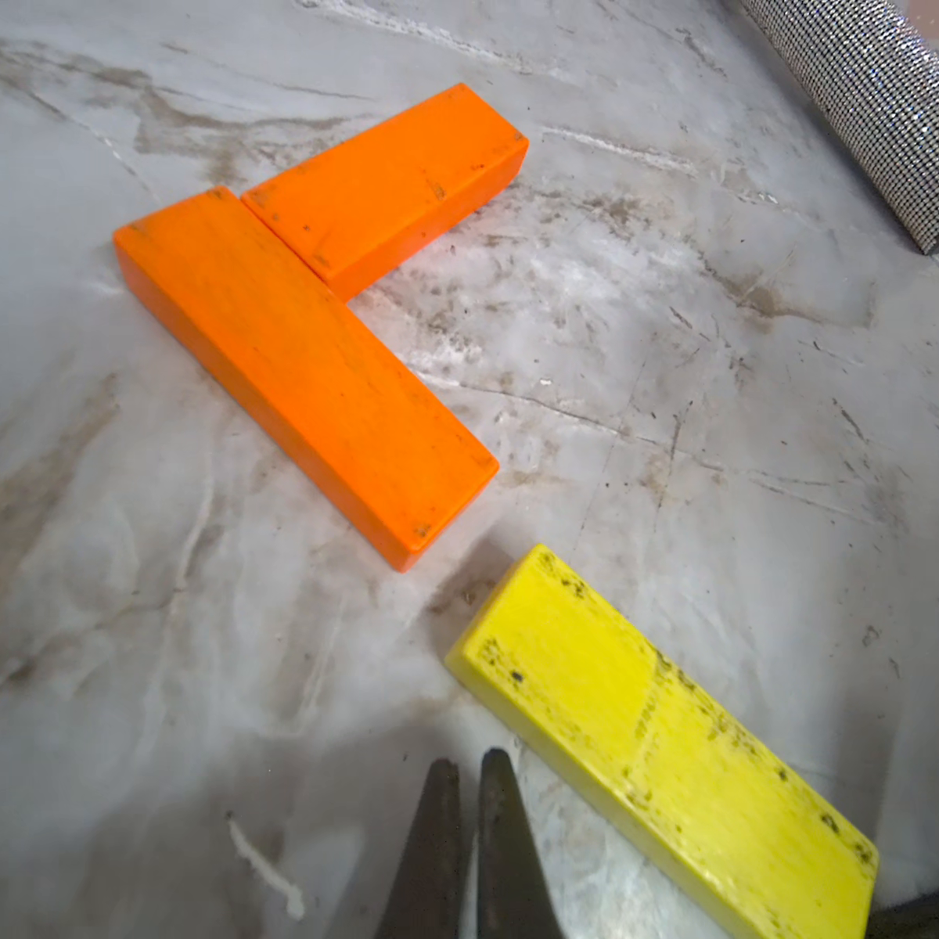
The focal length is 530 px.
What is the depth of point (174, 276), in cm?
10.7
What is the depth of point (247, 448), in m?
0.113
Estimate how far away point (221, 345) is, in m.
0.105
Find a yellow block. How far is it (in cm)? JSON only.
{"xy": [550, 656], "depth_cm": 10.0}
